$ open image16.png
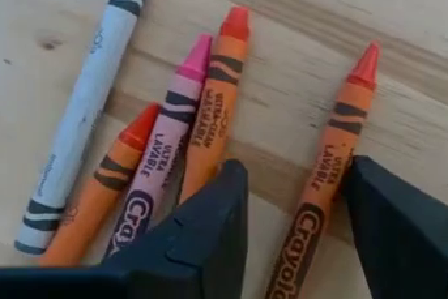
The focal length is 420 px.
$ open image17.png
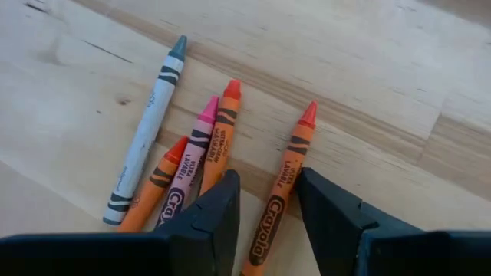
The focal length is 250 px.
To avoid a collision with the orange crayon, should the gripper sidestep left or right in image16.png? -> Right
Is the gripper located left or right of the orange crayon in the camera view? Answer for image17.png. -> Right
